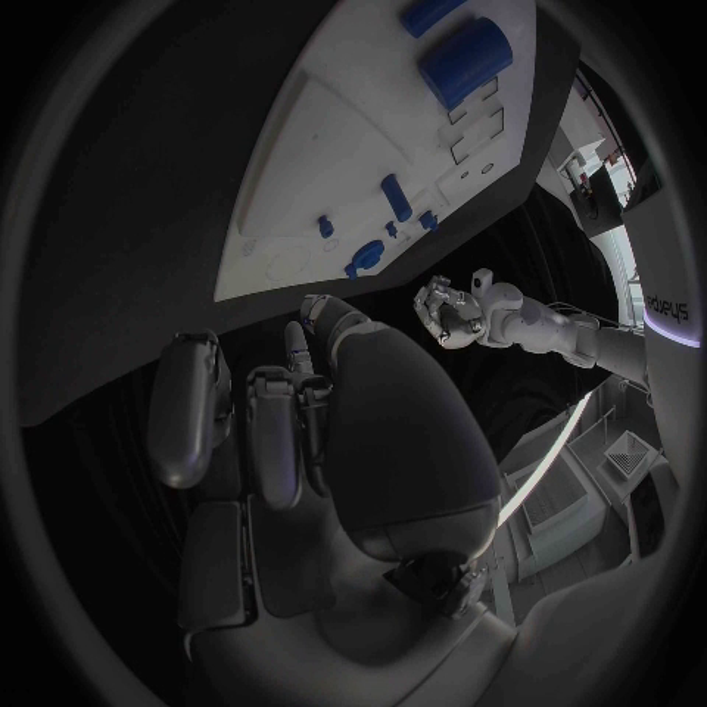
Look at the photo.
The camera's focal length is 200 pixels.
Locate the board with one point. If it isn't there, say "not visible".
(x=317, y=155)
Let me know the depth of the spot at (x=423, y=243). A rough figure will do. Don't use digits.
seventeen inches
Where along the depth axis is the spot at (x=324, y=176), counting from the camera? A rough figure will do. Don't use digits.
five inches
